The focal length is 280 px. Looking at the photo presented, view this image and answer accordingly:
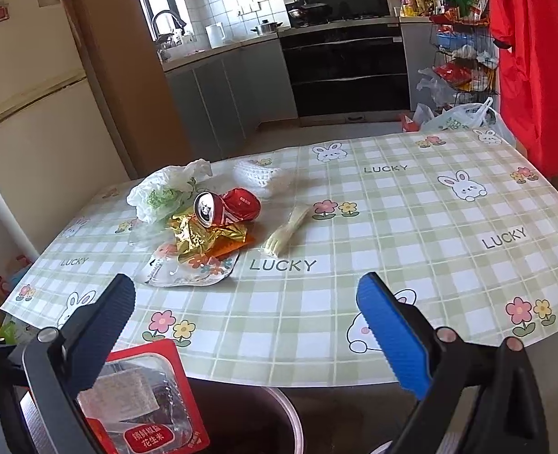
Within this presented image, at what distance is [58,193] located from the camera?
2.202 ft

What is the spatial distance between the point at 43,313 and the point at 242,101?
1897 millimetres

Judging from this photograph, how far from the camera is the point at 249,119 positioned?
2.035 meters

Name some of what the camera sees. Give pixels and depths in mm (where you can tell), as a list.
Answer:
- bench (406, 222): 403 mm
- crumpled gold wrapper (200, 239): 426 mm
- crushed red can (229, 208)
- clear flat packet (186, 271)
- white plastic bag (163, 194): 463 mm
- pale plastic fork (285, 227): 436 mm

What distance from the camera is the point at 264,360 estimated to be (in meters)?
0.284

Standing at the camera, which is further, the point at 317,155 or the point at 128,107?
the point at 128,107

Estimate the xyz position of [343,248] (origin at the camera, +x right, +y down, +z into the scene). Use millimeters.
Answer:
(91, 32, 393)

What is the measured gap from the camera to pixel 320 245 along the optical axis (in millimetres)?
410

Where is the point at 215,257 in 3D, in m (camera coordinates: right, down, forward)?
(-0.096, 0.048, 0.421)

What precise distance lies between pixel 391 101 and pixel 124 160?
72.97 inches

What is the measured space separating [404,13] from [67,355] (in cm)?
227.5

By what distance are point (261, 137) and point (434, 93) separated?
133.6 centimetres

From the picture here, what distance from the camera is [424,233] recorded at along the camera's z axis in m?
0.376

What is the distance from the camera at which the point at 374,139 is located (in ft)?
2.120

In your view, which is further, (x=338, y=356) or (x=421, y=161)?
(x=421, y=161)

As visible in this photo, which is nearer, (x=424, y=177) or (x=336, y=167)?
(x=424, y=177)

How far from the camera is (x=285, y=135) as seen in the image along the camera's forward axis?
2106 mm

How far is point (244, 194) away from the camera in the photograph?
472 mm
